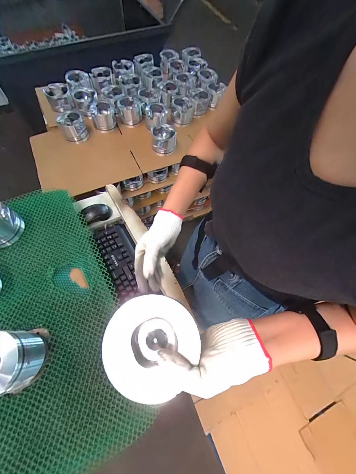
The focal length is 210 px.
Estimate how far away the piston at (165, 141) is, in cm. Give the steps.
Edges: (163, 124), (163, 155)
Physical size ~ 14.2 cm
Size in the image = 155 - 124 = 31 px
Depth = focal length * physical size / size in the image = 210 * 14.2 / 31 = 96.2 cm
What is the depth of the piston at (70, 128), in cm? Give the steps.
Edges: (65, 111), (80, 142)
Physical size ~ 15.7 cm
Size in the image = sqrt((80 - 65)**2 + (142 - 111)**2) = 34 px
Depth = focal length * physical size / size in the image = 210 * 15.7 / 34 = 97.0 cm
